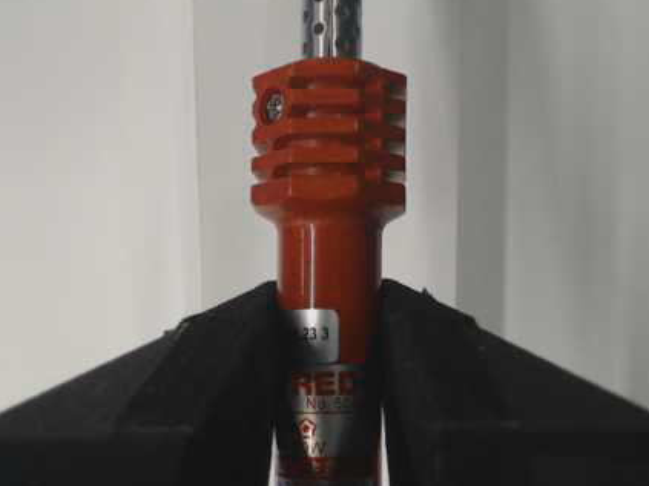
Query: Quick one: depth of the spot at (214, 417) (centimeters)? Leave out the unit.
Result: 9
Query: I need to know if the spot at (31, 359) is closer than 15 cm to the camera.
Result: No
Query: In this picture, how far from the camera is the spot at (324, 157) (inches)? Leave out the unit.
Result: 6
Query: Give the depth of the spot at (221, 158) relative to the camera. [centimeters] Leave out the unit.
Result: 22
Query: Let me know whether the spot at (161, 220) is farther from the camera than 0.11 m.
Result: Yes
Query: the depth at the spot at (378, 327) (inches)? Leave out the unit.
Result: 6
